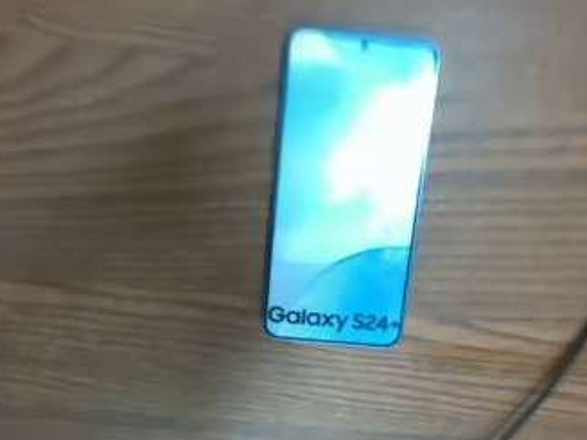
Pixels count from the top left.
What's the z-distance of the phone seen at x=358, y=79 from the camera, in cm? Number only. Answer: 28.5
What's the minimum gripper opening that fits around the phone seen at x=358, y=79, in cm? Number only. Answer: 7.3
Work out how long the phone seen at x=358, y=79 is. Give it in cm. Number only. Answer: 15.7
